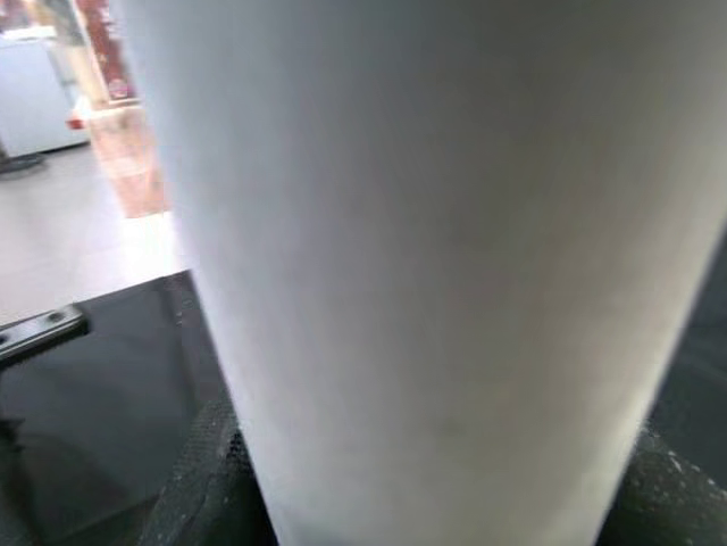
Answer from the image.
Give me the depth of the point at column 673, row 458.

It's roughly 2.5 inches from the lens.

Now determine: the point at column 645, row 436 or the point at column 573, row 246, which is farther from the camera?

Probably the point at column 645, row 436.

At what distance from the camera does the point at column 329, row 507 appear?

2.4 inches, roughly.

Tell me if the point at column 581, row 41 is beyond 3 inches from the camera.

no

